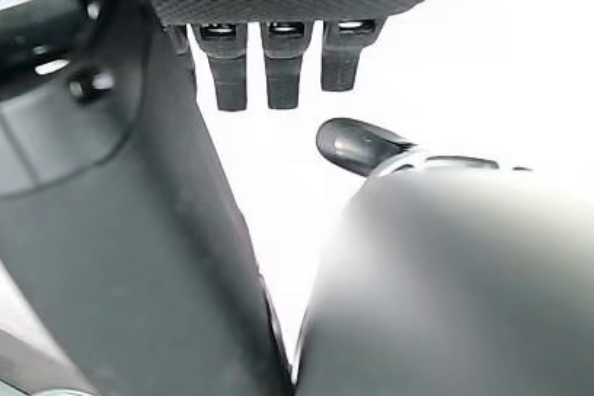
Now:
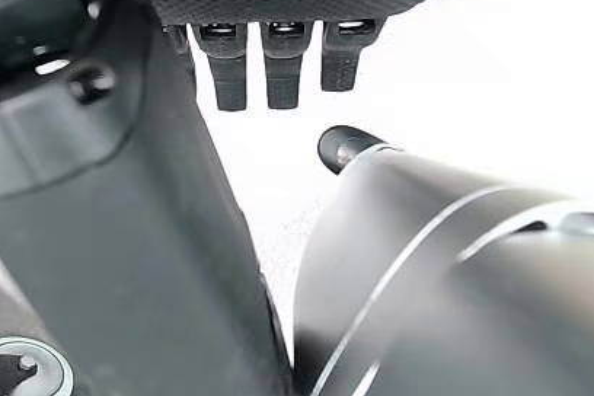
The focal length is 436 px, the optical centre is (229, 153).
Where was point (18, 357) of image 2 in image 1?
out of view
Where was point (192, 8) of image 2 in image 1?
on the gripper
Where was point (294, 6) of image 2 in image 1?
on the gripper
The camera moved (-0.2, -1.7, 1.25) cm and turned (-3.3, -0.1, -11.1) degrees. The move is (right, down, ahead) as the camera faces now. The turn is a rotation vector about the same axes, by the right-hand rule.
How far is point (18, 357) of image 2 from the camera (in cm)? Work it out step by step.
Same point in image 1: out of view, so can't triangulate
Depth by eye ≈ 59.1 cm
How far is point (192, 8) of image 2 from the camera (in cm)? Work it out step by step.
Same point in image 1: it moves with the camera, so can't triangulate
Depth by eye ≈ 8.5 cm
